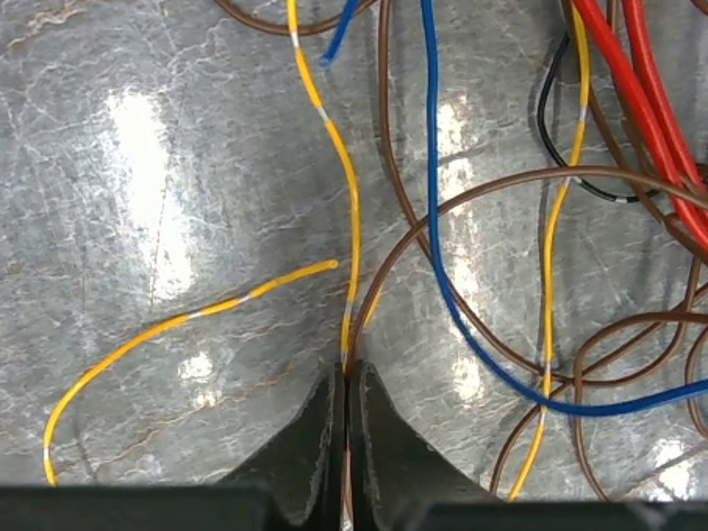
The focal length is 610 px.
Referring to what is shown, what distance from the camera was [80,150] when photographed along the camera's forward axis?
0.130 meters

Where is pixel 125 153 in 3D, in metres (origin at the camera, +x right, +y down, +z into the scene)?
(-0.048, -0.024, 0.131)

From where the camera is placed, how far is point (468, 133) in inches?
5.31

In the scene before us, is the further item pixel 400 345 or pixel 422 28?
pixel 400 345

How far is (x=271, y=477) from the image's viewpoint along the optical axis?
0.081 m

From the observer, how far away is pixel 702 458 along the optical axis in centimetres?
16.7

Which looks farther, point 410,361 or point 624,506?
point 410,361

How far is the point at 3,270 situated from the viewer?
5.35 inches

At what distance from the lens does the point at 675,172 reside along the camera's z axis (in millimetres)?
122

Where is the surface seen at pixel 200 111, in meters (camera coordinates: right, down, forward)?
(-0.032, -0.032, 0.130)

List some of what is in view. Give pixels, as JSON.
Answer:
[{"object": "brown cable", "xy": [504, 186]}, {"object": "yellow cable", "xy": [354, 214]}]

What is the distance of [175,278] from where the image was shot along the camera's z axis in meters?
0.140

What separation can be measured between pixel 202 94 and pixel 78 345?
0.213ft

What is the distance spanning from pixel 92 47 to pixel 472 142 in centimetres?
8.1

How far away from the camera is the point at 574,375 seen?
153mm

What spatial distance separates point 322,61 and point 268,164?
2.4cm

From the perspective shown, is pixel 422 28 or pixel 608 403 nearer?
pixel 422 28

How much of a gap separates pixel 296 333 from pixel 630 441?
9.6 centimetres
